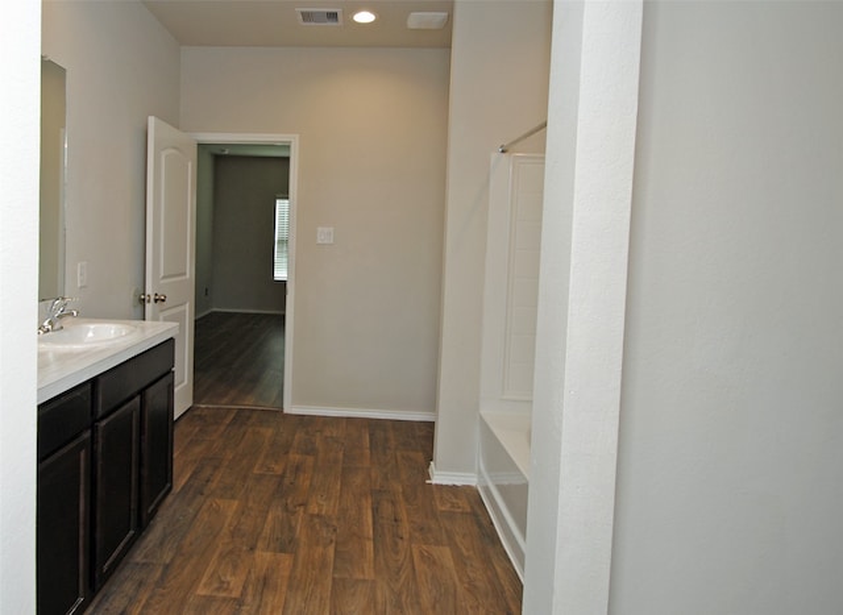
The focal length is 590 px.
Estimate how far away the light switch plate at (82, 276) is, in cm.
294.7
